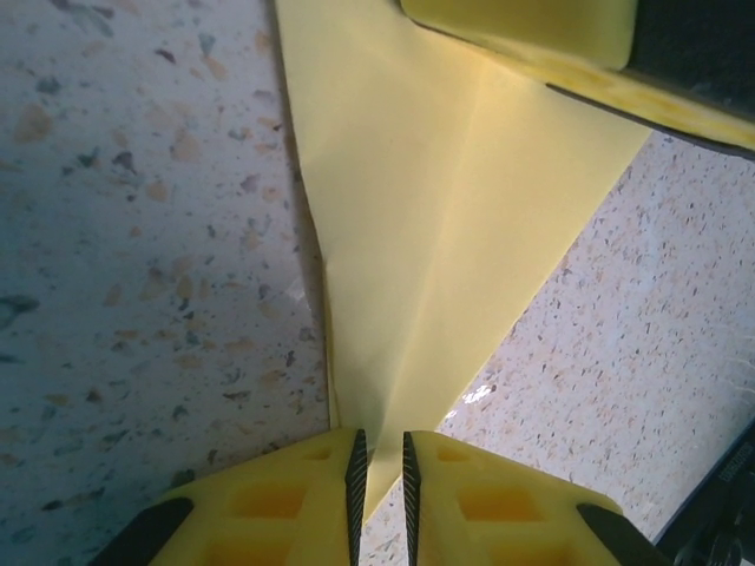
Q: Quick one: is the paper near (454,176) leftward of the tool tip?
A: No.
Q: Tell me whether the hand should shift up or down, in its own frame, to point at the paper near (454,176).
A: Up.
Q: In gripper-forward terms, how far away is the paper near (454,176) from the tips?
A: Around 2.4 cm.
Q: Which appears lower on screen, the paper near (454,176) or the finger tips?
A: The finger tips.
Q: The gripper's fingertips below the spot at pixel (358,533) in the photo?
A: No.
